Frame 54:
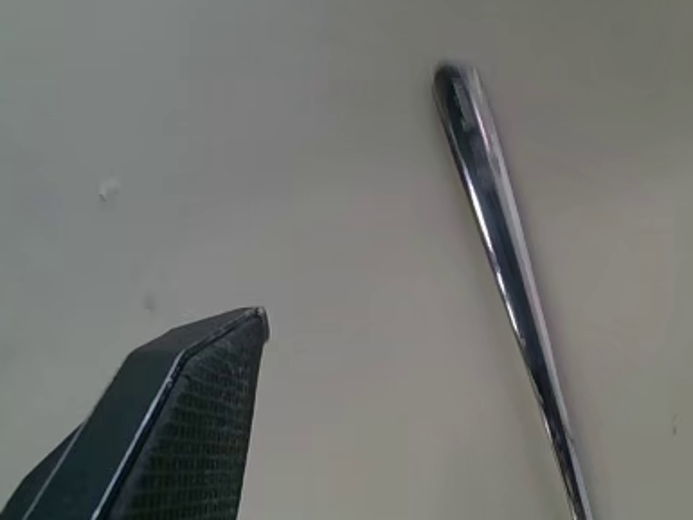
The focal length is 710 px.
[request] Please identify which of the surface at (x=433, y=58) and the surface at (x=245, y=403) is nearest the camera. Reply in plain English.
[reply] The nearer one is the surface at (x=245, y=403).
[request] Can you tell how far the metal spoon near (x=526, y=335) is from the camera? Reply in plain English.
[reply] About 0.160 m from the camera.
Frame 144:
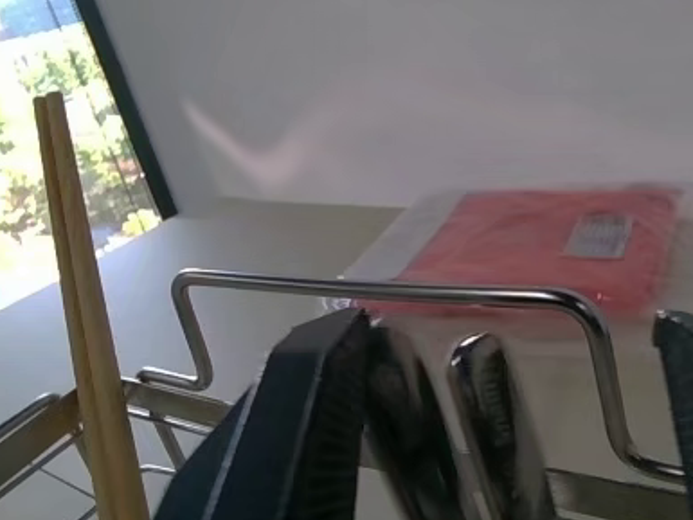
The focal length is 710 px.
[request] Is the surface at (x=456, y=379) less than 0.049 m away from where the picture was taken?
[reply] no
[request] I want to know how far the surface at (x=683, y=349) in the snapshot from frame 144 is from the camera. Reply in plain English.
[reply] Around 0.088 m.
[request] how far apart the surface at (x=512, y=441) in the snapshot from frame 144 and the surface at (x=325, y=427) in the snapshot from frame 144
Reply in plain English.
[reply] Best guess: 0.040 m.
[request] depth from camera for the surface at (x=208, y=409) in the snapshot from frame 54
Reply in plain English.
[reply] It's 0.080 m away.
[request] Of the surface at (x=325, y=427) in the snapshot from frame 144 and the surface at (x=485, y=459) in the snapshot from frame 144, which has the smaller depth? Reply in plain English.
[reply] I'd say the surface at (x=325, y=427) in the snapshot from frame 144.
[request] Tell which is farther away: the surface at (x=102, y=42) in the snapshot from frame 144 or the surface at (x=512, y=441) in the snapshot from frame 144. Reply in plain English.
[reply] The surface at (x=102, y=42) in the snapshot from frame 144 is further away.
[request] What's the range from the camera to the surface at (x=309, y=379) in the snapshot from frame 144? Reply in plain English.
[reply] Close to 0.074 m.
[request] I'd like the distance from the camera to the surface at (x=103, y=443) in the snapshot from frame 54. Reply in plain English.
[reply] It's roughly 0.067 m from the lens.
